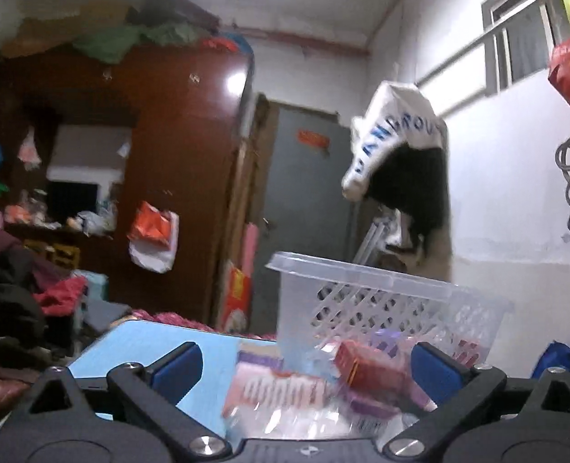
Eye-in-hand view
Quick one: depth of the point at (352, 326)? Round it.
about 0.3 m
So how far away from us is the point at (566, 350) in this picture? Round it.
about 0.6 m
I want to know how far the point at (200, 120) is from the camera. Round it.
about 2.4 m
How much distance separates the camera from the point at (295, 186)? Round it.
about 2.8 m
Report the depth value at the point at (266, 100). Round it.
about 3.0 m
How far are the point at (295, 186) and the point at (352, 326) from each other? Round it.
about 2.6 m
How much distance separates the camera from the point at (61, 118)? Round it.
about 2.6 m
